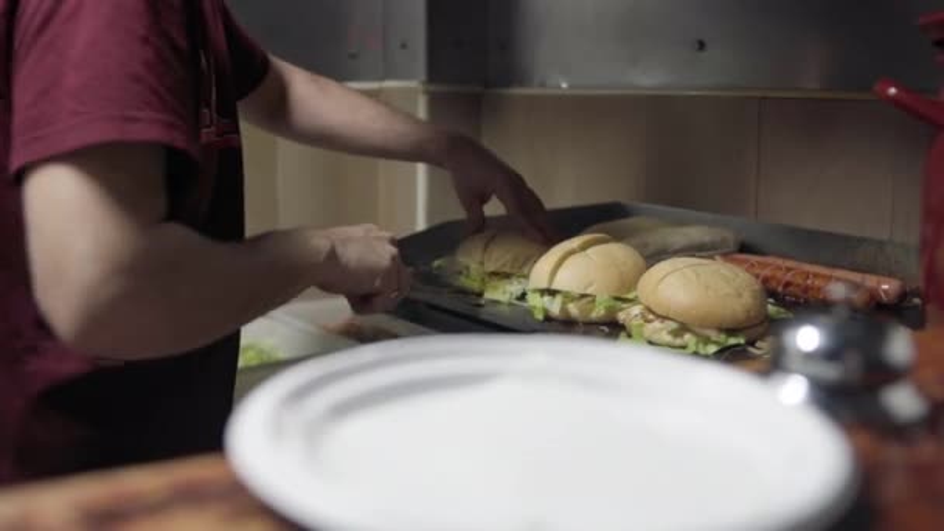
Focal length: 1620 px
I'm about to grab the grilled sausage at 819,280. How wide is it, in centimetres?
3.2
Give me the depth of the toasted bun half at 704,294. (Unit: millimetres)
1353
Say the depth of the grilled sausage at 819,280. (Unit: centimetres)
142.7
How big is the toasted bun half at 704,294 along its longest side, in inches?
4.2
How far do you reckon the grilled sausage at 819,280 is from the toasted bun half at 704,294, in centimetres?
13.5
